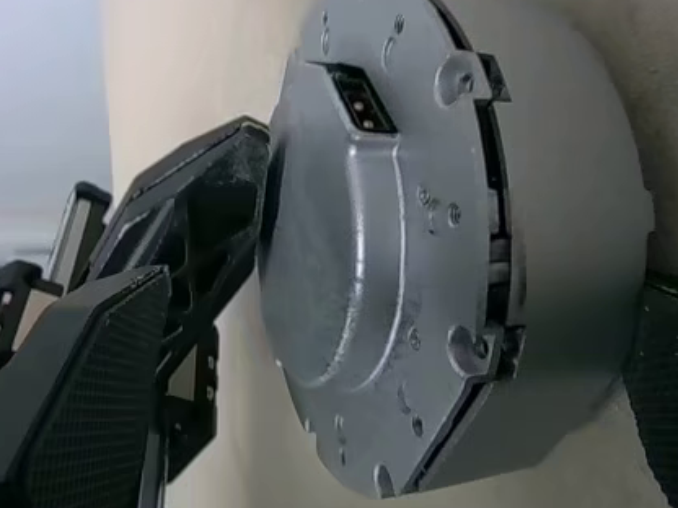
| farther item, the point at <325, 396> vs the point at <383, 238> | the point at <325, 396> |
